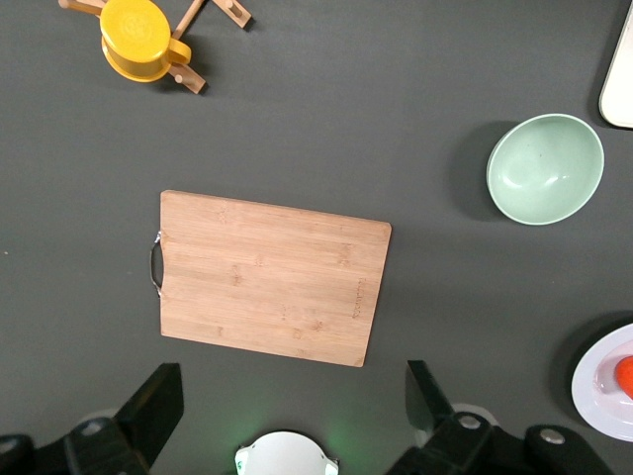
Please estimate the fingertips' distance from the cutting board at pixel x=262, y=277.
around 41.4 centimetres
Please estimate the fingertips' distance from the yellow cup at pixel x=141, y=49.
around 39.7 centimetres
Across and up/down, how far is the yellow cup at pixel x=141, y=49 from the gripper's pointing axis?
left: 17.8 centimetres and up: 24.3 centimetres
